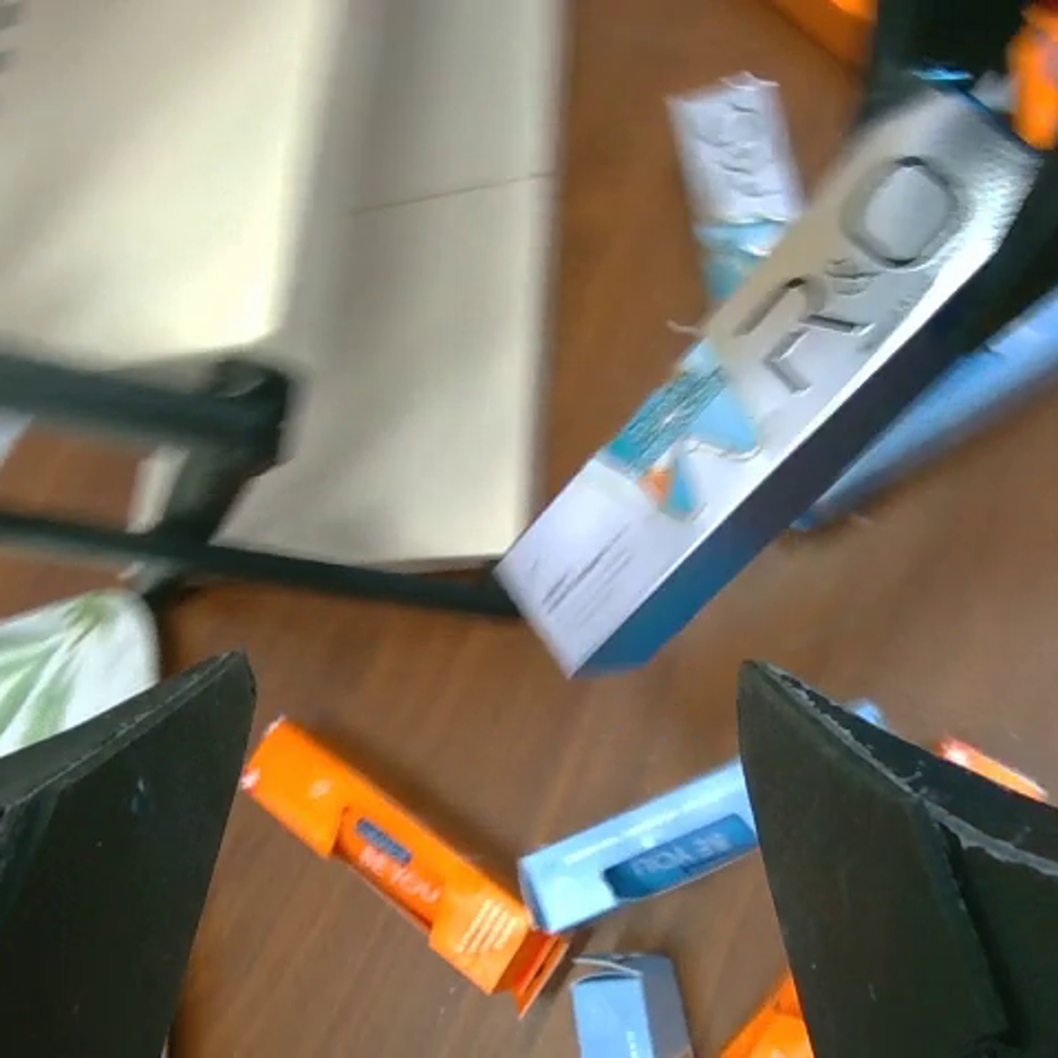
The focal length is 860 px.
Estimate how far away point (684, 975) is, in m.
0.361
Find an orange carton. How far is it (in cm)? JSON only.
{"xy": [477, 926], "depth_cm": 36.2}
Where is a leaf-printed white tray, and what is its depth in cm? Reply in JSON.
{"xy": [23, 677], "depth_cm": 51.7}
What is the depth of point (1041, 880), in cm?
6.1
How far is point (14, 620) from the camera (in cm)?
52.1
